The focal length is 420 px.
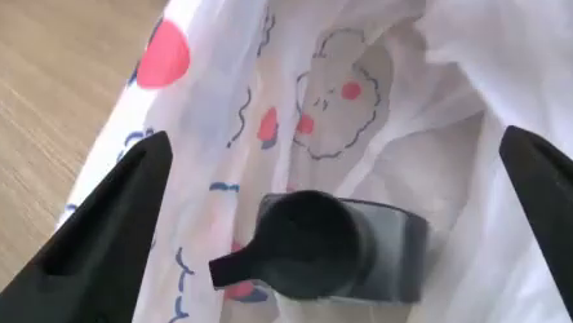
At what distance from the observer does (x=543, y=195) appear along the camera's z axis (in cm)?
9.8

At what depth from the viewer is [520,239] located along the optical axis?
0.615 ft

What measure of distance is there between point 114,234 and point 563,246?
3.79 inches

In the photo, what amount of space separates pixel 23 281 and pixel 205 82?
0.127 metres

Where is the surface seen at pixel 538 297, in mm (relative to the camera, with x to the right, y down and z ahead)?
(110, 59, 178)

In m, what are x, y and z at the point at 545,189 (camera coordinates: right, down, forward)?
(0.062, 0.007, 0.098)

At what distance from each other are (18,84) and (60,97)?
4.9cm

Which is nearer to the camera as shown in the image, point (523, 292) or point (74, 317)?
point (74, 317)

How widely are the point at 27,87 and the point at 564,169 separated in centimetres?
35.4

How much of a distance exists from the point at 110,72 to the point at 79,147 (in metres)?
0.057

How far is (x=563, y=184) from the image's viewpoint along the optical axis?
0.092m

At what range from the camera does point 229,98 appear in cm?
20.4

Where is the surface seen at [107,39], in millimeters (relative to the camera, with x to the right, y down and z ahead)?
(-131, -90, 314)

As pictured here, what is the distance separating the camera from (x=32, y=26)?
1.146 ft

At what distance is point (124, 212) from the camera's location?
0.307ft

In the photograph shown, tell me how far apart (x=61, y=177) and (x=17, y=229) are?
4.4cm

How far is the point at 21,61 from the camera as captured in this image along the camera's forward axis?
1.113ft

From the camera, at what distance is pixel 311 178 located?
239 millimetres

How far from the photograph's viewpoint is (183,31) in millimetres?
170
